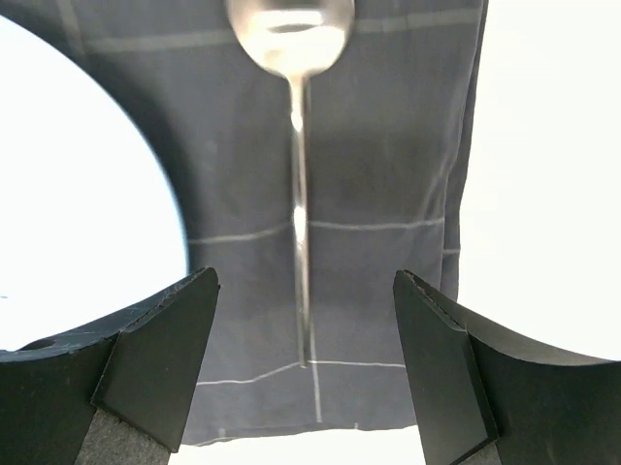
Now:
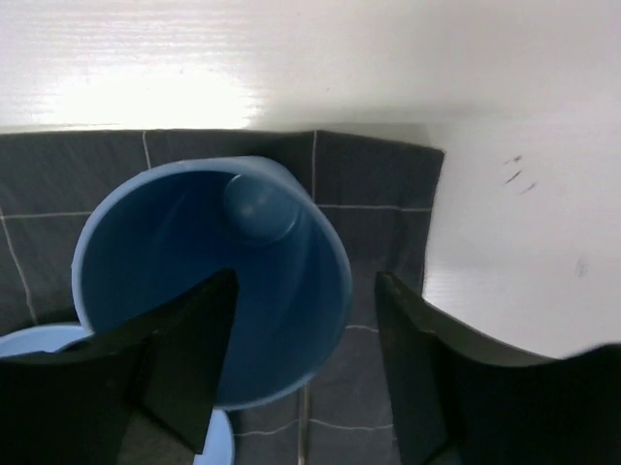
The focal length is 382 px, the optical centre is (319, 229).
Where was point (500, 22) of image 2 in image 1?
out of view
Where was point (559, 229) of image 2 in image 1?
out of view
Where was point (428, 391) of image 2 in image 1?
on the gripper
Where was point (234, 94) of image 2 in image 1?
out of view
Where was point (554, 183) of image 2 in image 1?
out of view
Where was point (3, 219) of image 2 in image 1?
out of view
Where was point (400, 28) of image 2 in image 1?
out of view
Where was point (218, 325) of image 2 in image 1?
on the gripper
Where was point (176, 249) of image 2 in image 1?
out of view
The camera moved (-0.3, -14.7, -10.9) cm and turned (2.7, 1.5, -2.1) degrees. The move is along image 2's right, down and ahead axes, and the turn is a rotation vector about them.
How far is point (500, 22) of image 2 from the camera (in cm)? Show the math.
In image 1: out of view, so can't triangulate
Depth by eye: about 21.2 cm
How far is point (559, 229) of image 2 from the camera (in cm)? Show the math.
In image 1: out of view, so can't triangulate
Depth by eye: about 25.6 cm
